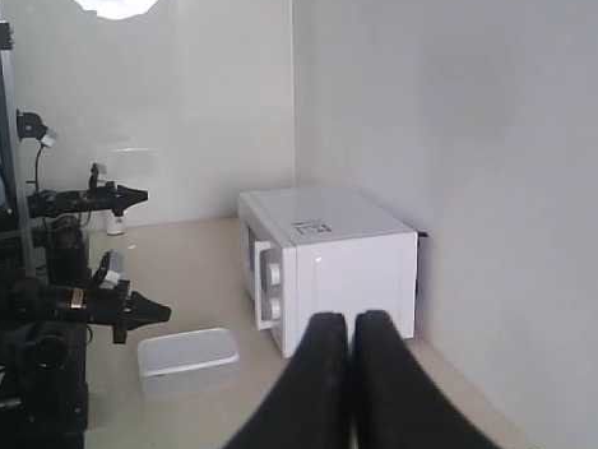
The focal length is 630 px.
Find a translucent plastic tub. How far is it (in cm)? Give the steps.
Position in the image: (189, 361)
Opposite edges: (139, 371), (239, 354)
Size in the image = sqrt((239 - 139)^2 + (371 - 354)^2) = 101 px
Physical size: about 17.8 cm
Distance from the camera = focal length * physical size / size in the image = 630 * 17.8 / 101 = 111.0 cm
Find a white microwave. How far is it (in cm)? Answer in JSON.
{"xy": [329, 259], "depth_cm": 123.6}
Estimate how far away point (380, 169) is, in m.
1.466
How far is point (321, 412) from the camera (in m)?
0.082
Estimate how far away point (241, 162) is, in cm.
207.0
